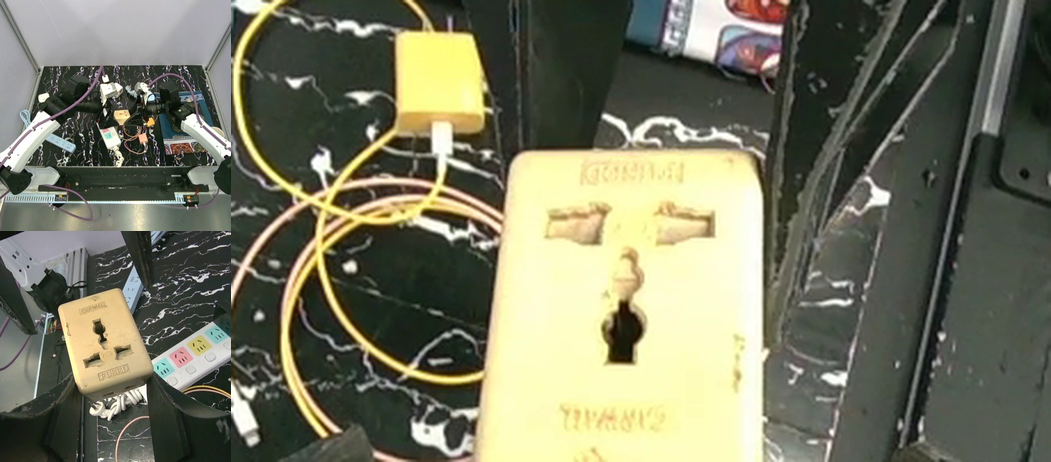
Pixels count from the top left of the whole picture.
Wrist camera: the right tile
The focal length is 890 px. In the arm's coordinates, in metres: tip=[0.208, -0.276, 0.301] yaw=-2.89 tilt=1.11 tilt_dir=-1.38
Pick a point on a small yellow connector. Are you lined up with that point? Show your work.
Small yellow connector: pixel (442, 84)
Where the gripper would land if lowered vertically: (636, 457)
Offset right in the picture ~ -0.067 m
Offset up in the picture ~ 0.209 m
Picture right, in the arm's axes = (cos(yaw), sin(yaw)) = (cos(-2.89), sin(-2.89)) = (-0.969, -0.249)
Picture up, in the arm's axes = (-sin(yaw), cos(yaw)) = (0.249, -0.969)
Move = offset right * picture right + offset up * picture up = -0.067 * (-0.969, -0.249) + 0.209 * (0.249, -0.969) = (0.117, -0.186) m
Goal = tip + move = (0.208, -0.276) + (0.117, -0.186) = (0.325, -0.462) m
Distance to move = sqrt(0.117**2 + (-0.186)**2) = 0.220 m
Lined up (within 0.02 m)? 0.220 >= 0.02, so no
